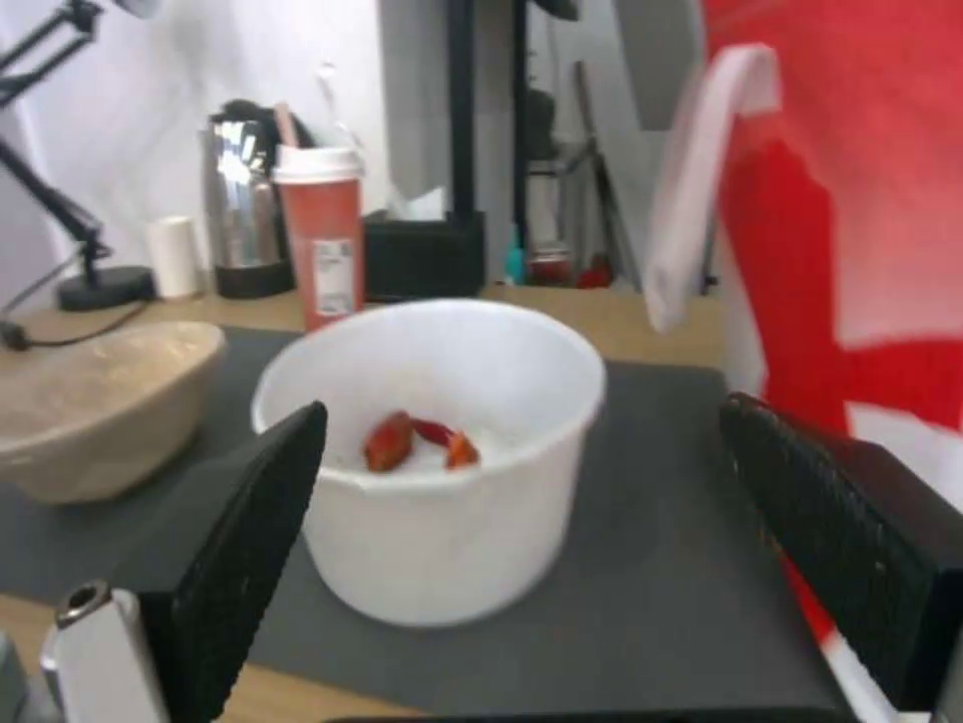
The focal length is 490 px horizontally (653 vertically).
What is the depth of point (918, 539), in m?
0.072
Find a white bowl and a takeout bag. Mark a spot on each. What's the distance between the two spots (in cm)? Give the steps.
White bowl: pixel (441, 522), depth ≈ 24.3 cm
Takeout bag: pixel (854, 252), depth ≈ 20.3 cm
Offset in the image plane ≈ 20.2 cm
Depth offset = 24.3 - 20.3 = 4.0 cm
Straight-line distance = sqrt(offset in the image plane^2 + depth offset^2) = sqrt(20.2^2 + 4.0^2) = 20.6 cm
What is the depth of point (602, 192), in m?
2.680
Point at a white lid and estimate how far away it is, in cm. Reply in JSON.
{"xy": [319, 166], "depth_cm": 45.8}
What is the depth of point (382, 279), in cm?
78.1
